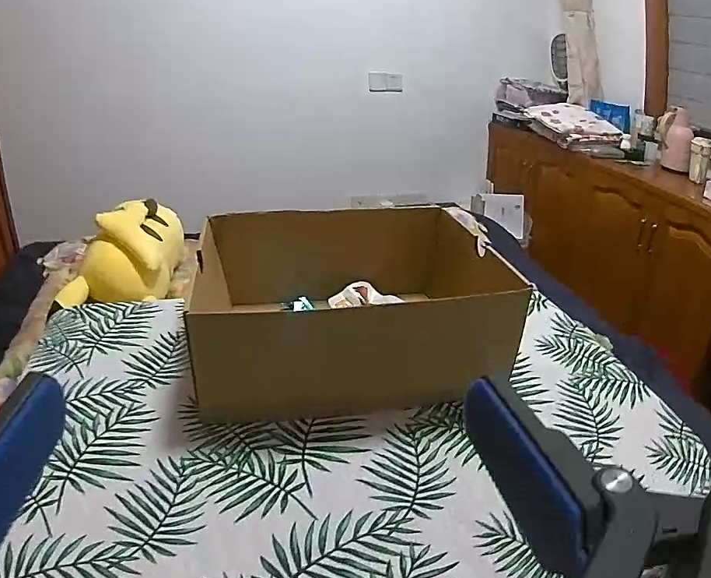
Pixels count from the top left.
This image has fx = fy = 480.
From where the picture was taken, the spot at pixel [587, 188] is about 5.7 feet away.
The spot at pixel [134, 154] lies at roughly 6.4 feet from the camera.
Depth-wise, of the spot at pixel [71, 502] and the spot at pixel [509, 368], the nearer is the spot at pixel [71, 502].
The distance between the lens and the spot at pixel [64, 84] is 5.6 feet.
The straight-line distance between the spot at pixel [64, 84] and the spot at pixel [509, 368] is 7.0 feet.
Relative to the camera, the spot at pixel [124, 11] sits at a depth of 5.4 feet.
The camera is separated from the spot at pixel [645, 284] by 4.9 feet.
